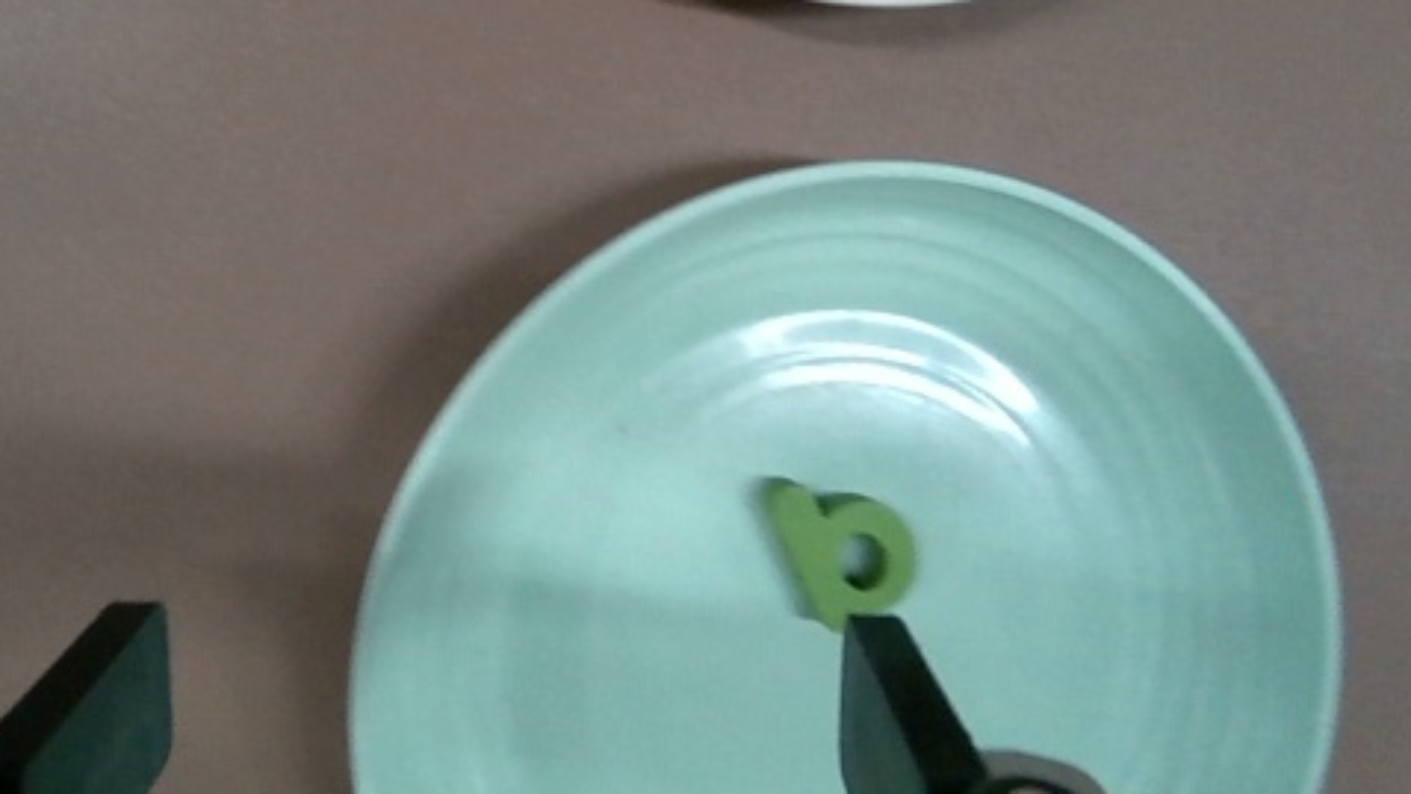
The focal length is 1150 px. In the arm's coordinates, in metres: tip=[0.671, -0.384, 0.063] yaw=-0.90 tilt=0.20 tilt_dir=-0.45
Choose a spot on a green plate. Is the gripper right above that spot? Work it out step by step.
Green plate: at (600, 671)
Going straight down, the gripper lands at: (475, 564)
Offset right in the picture ≈ 0.025 m
Offset up in the picture ≈ -0.025 m
Picture right, in the arm's axes = (cos(yaw), sin(yaw)) = (cos(-0.90), sin(-0.90)) = (0.622, -0.783)
Picture up, in the arm's axes = (-sin(yaw), cos(yaw)) = (0.783, 0.622)
Move = offset right × picture right + offset up × picture up = 0.025 × (0.622, -0.783) + (-0.025) × (0.783, 0.622) = (-0.004, -0.035) m
Goal = tip + move = (0.671, -0.384) + (-0.004, -0.035) = (0.667, -0.419) m
Distance to move = √((-0.004)² + (-0.035)²) = 0.035 m
Lined up (within 0.02 m)? 0.035 ≥ 0.02, so no
